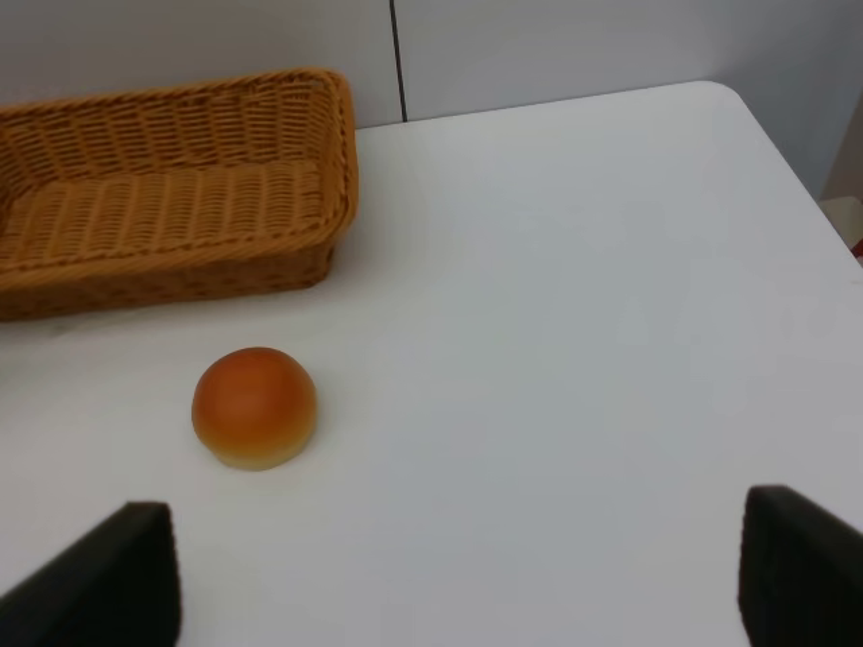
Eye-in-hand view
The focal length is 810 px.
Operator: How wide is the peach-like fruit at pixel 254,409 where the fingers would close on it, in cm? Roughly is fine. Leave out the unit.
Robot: 7
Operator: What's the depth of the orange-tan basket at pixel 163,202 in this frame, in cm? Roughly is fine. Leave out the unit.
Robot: 60
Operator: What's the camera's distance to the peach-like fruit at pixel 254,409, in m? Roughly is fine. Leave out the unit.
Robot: 0.42
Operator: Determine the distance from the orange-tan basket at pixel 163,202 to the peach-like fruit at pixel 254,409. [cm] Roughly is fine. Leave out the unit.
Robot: 25
